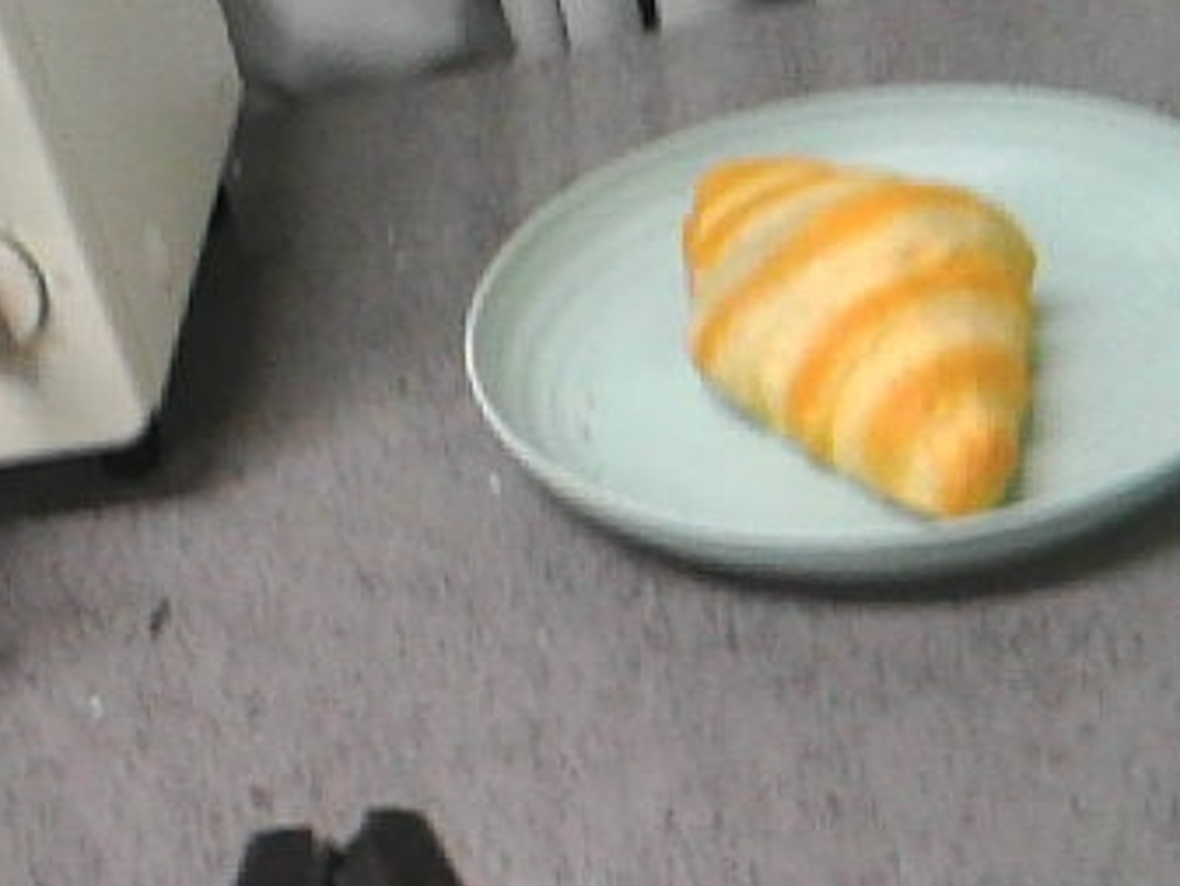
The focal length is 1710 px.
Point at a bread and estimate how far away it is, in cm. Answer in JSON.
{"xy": [859, 295], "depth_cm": 40.3}
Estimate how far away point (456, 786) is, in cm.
36.5
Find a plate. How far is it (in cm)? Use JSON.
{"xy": [1178, 285], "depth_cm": 43.3}
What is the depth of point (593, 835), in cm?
34.6
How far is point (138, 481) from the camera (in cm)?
48.8
